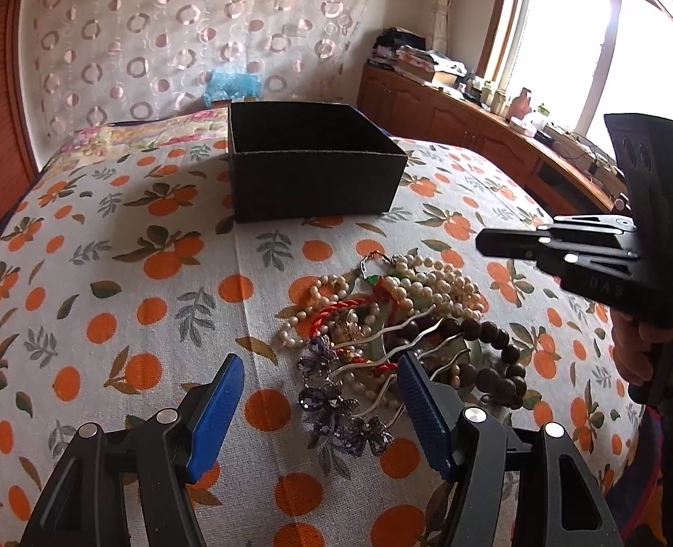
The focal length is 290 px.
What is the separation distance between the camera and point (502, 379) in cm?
13.2

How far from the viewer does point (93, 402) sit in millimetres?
97

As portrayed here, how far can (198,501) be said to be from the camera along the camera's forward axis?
8.4 cm

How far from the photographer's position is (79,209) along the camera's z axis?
18.2 centimetres

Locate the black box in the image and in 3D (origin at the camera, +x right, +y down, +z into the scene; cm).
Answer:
(313,183), at (-1.6, -6.2, 19.6)

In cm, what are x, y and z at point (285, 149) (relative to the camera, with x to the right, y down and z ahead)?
(-5.2, -12.9, 28.1)

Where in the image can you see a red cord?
(338, 306)

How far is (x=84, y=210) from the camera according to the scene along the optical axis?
0.183 m

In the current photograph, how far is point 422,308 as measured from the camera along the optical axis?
163mm

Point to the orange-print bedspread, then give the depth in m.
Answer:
(99, 293), 0.138 m

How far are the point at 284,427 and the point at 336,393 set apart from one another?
29 mm

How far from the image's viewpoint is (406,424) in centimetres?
12.8

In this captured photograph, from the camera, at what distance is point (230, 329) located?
14.5cm

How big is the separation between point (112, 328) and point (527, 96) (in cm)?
179.3

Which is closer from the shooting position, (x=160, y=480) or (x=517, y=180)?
(x=160, y=480)

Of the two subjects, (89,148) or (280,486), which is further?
(89,148)

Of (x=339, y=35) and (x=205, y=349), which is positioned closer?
(x=205, y=349)

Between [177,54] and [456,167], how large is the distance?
6.225ft

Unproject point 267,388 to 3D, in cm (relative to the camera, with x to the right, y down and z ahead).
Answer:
(-3.3, 5.5, 12.8)

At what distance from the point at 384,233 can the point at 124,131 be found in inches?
51.32
